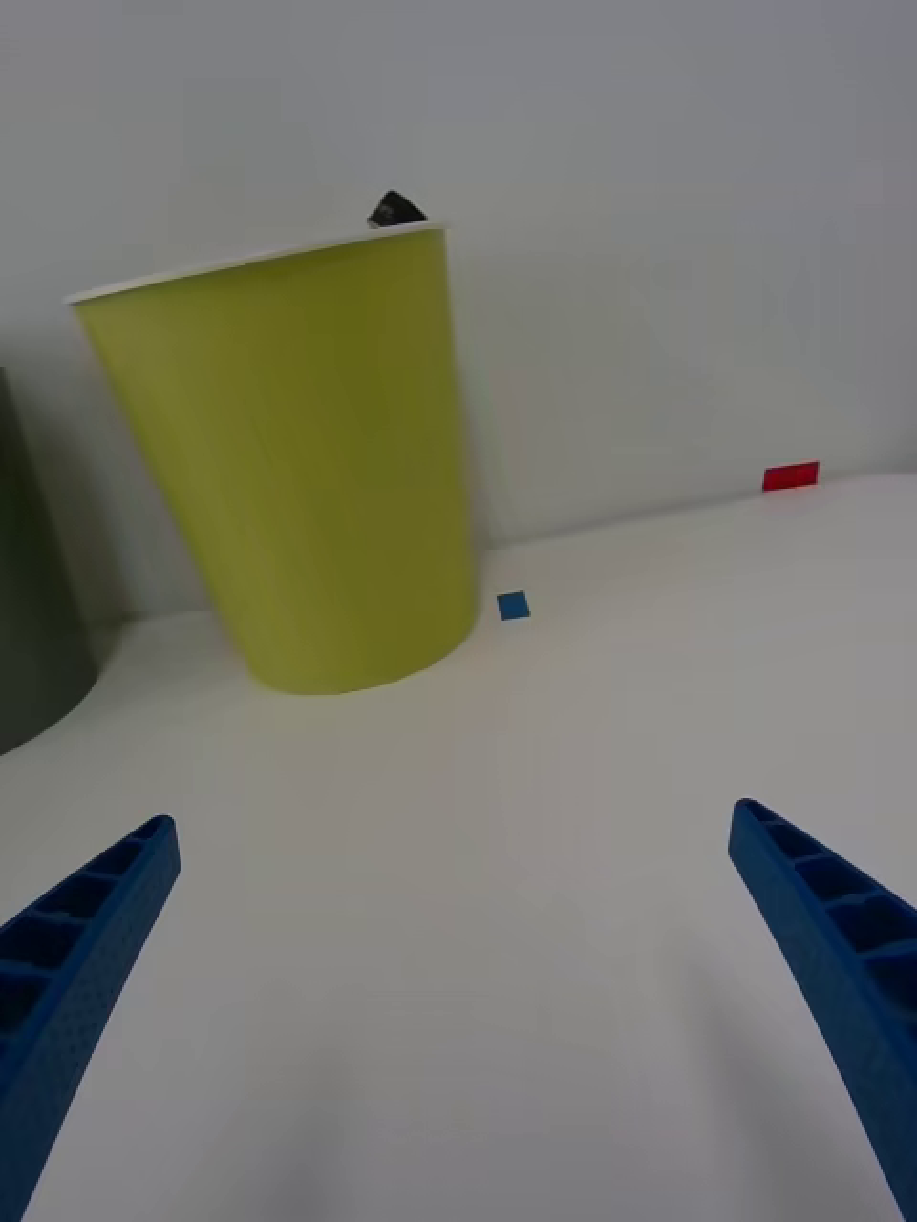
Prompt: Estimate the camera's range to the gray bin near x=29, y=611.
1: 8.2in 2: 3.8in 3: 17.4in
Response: 3: 17.4in

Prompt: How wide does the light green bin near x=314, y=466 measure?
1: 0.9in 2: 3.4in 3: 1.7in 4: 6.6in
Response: 4: 6.6in

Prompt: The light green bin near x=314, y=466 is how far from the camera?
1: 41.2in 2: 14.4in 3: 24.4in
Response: 2: 14.4in

